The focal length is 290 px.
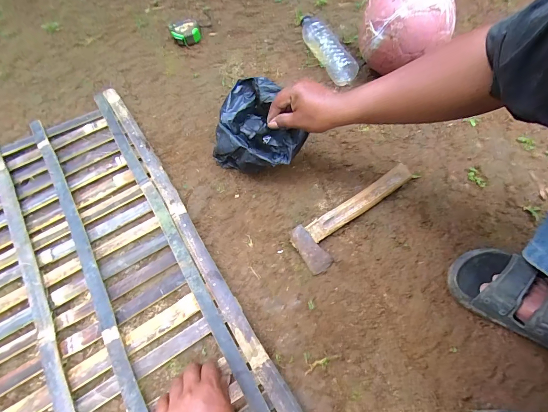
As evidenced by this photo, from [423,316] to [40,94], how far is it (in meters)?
1.04

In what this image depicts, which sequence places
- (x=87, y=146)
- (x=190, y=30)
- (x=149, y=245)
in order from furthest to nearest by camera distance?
(x=190, y=30)
(x=87, y=146)
(x=149, y=245)

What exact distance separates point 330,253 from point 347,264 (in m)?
0.04

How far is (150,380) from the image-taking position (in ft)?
1.51

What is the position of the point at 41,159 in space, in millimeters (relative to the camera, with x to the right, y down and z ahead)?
(-524, -105, 662)

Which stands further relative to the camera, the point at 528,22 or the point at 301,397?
the point at 301,397

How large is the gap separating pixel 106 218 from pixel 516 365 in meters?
0.76

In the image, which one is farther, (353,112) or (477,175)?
(477,175)

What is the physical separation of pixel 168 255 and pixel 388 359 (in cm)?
41.0

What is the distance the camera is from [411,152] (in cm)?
62.9

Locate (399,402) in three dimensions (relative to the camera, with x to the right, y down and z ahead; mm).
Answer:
(187, 292, 438)

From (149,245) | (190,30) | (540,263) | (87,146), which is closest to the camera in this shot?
(540,263)

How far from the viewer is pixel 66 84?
806 millimetres

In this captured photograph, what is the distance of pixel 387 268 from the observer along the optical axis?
1.714 ft

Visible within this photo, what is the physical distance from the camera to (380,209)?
568 mm

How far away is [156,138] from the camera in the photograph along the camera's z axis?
0.69 m

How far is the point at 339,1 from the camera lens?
0.86m

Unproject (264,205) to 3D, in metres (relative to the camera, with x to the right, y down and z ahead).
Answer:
(-0.019, -0.001, 0.592)

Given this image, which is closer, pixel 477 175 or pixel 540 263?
pixel 540 263

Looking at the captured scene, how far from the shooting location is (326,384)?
44.7cm

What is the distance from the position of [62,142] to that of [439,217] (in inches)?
33.02

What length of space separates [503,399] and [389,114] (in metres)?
0.46

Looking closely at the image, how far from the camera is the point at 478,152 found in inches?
24.46
